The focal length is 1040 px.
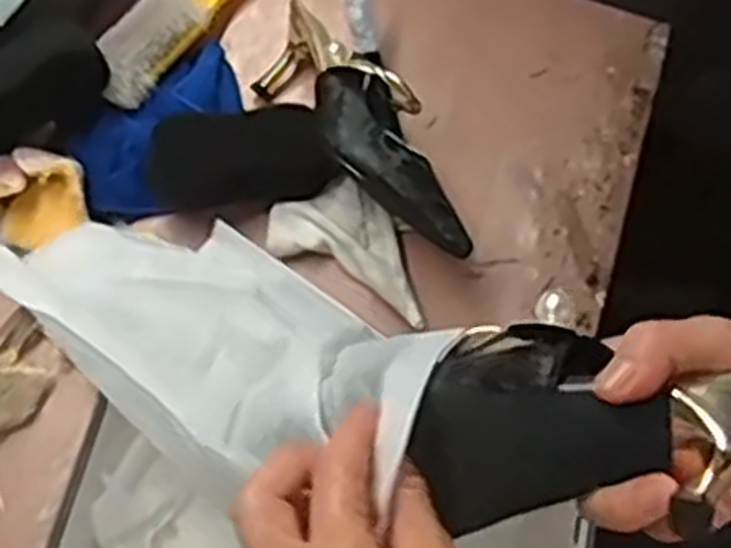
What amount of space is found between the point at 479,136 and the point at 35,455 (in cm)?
38.1

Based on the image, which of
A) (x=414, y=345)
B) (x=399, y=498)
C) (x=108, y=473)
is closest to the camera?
(x=399, y=498)

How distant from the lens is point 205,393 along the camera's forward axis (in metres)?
0.471

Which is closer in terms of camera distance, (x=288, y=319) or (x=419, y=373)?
(x=419, y=373)

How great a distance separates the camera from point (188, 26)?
0.753 m

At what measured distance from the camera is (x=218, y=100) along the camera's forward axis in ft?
2.471

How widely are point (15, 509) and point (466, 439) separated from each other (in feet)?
1.265

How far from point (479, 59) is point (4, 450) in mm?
441

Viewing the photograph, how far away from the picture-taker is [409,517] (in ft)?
1.207

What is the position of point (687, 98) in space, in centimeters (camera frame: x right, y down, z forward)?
(33.8, -18.4, 108.9)

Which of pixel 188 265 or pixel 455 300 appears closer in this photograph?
pixel 188 265

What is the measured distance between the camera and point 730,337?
0.393 m

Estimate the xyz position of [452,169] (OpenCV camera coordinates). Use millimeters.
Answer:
(62, -75, 747)

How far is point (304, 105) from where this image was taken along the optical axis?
75.6 centimetres

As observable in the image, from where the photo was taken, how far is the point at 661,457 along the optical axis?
0.392 meters

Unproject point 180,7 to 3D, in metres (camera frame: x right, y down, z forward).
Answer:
(-0.135, -0.195, 0.751)

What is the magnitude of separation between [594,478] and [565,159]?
0.388 meters

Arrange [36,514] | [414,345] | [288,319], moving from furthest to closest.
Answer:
[36,514]
[288,319]
[414,345]

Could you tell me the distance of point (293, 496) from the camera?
0.371m

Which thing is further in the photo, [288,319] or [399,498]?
[288,319]

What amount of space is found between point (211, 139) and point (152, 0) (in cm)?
11.4

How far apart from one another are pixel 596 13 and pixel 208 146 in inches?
12.47

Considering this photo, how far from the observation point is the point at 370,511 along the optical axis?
35.9cm
